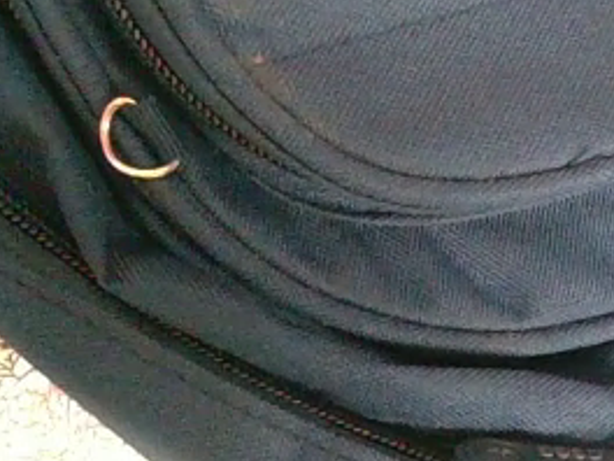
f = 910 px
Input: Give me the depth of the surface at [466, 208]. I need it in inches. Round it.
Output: 5 in
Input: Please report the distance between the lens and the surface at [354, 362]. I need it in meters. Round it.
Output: 0.14 m
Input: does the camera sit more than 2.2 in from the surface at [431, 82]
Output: Yep
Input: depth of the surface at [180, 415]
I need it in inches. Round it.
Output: 5 in
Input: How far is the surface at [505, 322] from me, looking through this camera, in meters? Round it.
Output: 0.15 m
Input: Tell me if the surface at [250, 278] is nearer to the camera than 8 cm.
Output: Nope
